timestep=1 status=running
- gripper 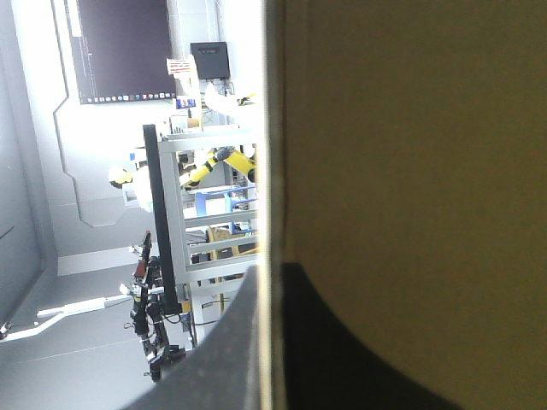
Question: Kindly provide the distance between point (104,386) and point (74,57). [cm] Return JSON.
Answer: {"value_cm": 272}

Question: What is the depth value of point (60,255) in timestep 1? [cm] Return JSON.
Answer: {"value_cm": 419}

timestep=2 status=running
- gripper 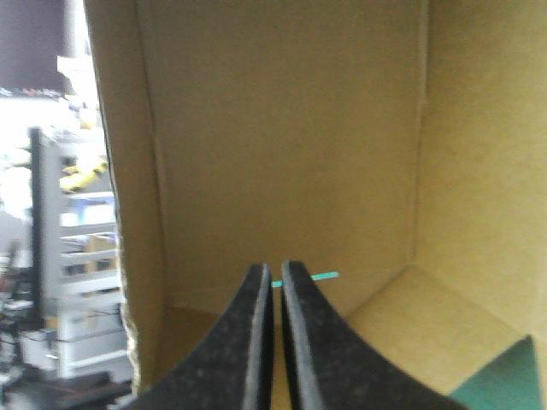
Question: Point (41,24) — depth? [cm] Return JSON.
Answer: {"value_cm": 341}

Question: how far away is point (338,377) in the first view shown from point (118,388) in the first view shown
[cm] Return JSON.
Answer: {"value_cm": 317}

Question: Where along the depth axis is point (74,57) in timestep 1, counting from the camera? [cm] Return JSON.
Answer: {"value_cm": 378}

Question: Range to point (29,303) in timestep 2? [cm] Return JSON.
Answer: {"value_cm": 150}

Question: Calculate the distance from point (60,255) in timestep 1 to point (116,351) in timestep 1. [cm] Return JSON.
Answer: {"value_cm": 154}

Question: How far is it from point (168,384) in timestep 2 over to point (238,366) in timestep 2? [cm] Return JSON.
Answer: {"value_cm": 1}

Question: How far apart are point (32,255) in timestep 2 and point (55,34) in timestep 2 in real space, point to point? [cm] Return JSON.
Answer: {"value_cm": 268}

